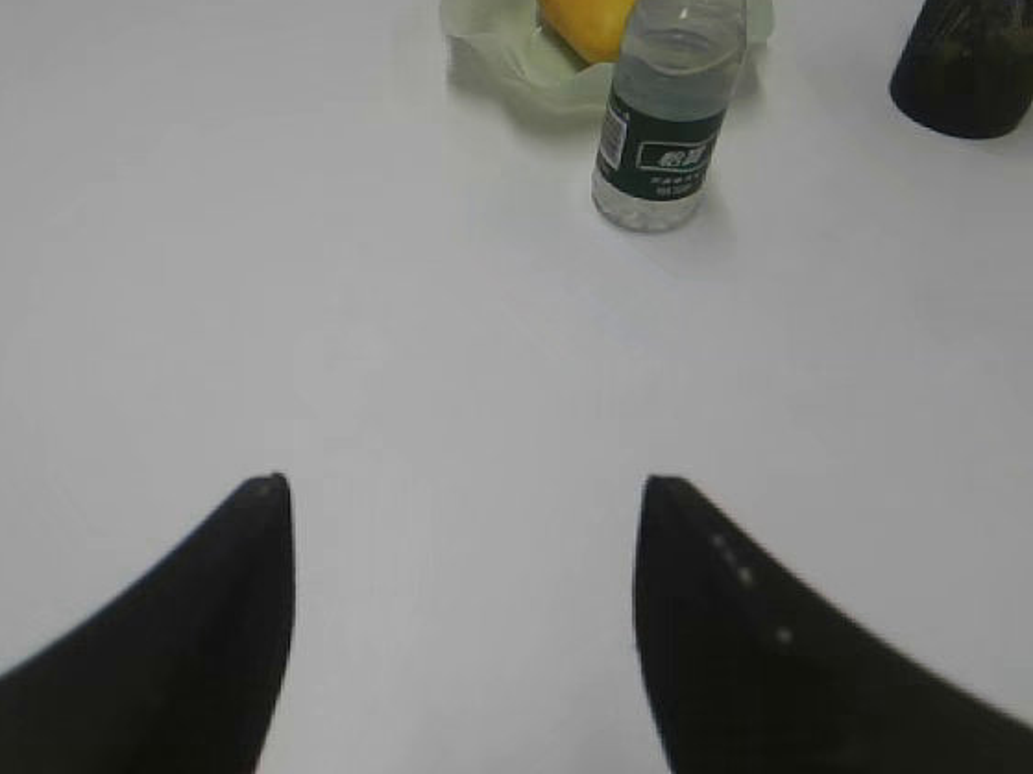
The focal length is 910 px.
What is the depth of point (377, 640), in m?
0.338
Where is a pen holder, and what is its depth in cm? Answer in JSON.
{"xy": [961, 82], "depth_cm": 52.5}
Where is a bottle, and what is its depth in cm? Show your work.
Pixel: (682, 54)
Opposite edges: (624, 39), (737, 74)
Span in pixels = √((737 − 624)² + (74 − 39)²) = 118 px
Actual span ≈ 5.4 cm
Distance = focal length × actual span / span in pixels = 910 × 5.4 / 118 = 41.6 cm
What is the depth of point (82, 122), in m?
0.542
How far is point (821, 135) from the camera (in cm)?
54.1
